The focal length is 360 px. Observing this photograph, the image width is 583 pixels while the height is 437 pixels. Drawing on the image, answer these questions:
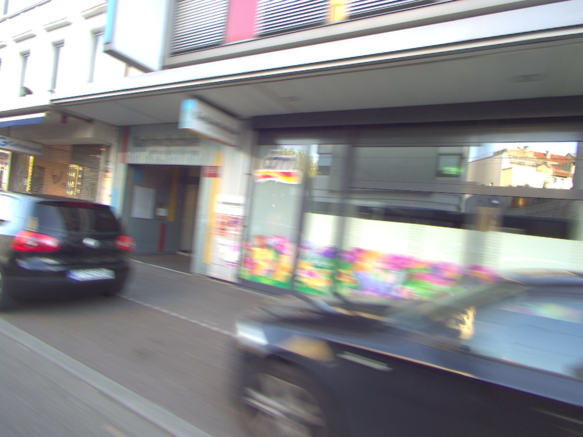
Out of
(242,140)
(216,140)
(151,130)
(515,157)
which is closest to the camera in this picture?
(515,157)

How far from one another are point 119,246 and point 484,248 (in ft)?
17.3

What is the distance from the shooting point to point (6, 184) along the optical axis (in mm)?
13195

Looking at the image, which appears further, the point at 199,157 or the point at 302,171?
the point at 199,157

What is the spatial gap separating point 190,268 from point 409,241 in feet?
18.1

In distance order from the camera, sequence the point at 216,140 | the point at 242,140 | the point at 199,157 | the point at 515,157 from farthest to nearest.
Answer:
the point at 199,157, the point at 242,140, the point at 216,140, the point at 515,157

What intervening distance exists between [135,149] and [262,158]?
4069 mm

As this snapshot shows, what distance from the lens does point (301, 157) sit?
6982 mm

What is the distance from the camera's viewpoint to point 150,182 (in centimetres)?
1024

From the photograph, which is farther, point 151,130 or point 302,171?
point 151,130

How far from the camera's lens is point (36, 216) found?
437cm

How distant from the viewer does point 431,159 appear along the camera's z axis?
7.00 meters

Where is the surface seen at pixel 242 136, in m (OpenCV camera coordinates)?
(-1.04, -1.67, 7.63)

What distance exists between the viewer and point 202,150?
26.8ft

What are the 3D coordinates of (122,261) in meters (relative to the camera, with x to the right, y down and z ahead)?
(-2.42, 0.59, 5.10)

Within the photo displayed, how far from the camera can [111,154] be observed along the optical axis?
10023 mm

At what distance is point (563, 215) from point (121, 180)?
11220 mm

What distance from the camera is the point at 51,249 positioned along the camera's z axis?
171 inches

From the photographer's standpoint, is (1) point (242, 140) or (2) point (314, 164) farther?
(1) point (242, 140)

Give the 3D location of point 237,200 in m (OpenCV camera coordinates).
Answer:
(-1.15, -0.37, 7.59)

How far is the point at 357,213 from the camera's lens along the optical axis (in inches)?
324

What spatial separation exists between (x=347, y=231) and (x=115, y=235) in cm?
375

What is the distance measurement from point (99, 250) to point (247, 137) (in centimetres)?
389
